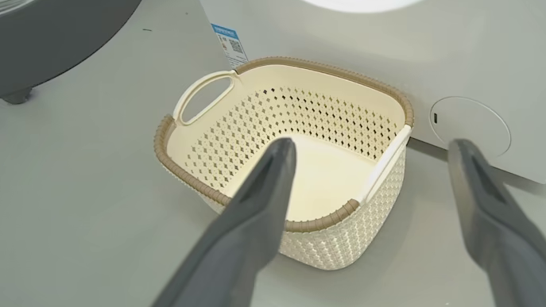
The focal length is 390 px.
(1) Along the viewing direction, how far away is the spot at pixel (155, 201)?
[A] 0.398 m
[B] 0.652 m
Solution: B
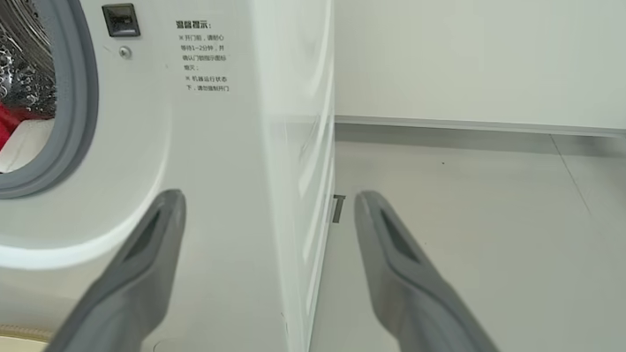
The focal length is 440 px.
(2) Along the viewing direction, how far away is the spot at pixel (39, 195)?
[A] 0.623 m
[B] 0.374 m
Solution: B
